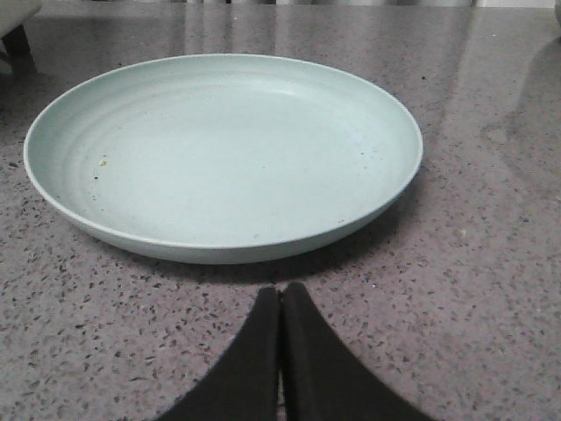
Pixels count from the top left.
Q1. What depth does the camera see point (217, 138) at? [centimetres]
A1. roughly 26.6 cm

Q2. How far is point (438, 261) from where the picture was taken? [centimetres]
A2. roughly 19.4 cm

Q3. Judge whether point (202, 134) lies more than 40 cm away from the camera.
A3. no

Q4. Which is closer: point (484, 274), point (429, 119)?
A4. point (484, 274)

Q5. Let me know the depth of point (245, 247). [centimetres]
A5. roughly 15.9 cm

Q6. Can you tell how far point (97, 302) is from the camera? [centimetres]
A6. roughly 16.9 cm

